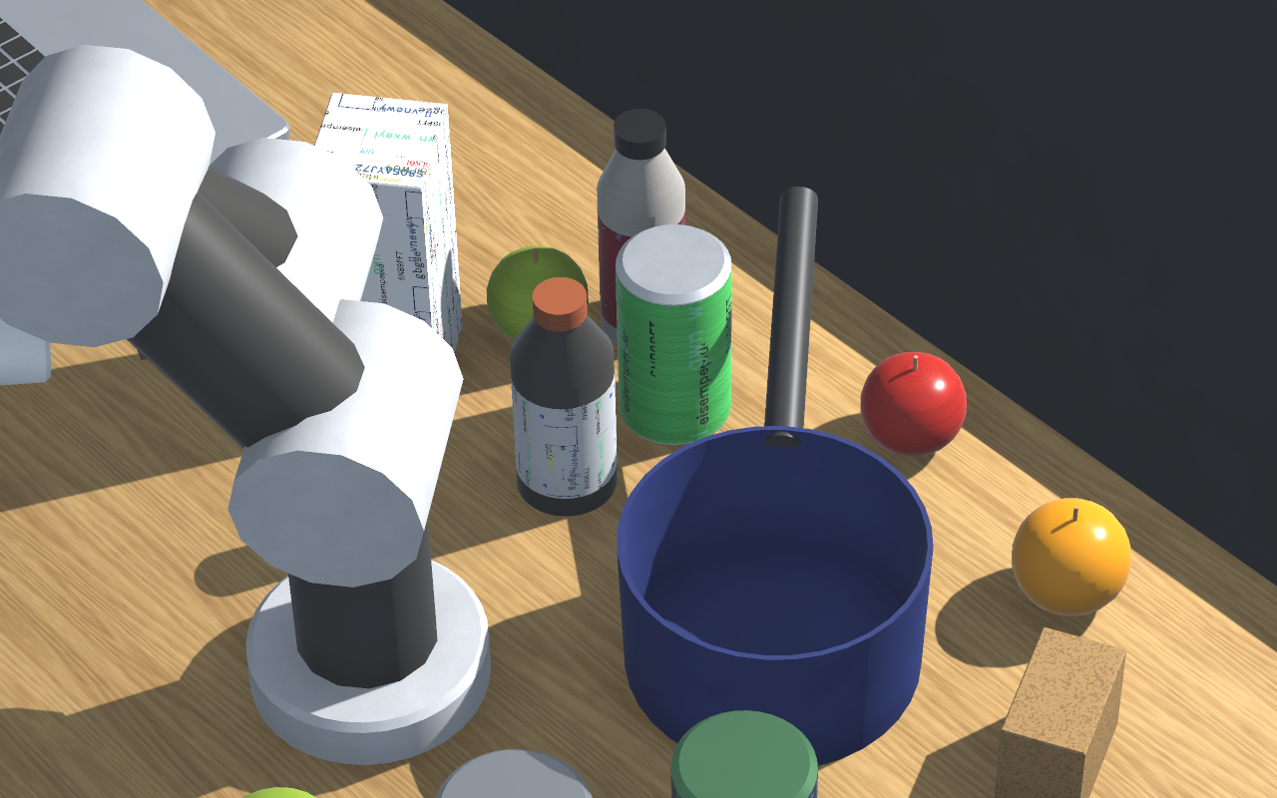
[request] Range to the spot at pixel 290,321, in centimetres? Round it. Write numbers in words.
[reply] one hundred eighty-seven centimetres
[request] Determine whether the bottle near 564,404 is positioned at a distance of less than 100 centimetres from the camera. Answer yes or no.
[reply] no
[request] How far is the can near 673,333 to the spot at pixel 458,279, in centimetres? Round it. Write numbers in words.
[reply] seventeen centimetres
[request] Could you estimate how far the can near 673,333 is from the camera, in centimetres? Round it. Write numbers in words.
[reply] two hundred twelve centimetres
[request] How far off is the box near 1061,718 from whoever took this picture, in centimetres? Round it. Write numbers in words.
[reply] one hundred ninety-six centimetres
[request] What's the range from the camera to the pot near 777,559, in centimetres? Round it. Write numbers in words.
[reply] two hundred twelve centimetres
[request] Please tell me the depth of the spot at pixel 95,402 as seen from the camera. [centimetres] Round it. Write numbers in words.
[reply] two hundred twenty-two centimetres
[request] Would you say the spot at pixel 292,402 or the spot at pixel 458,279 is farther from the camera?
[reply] the spot at pixel 458,279
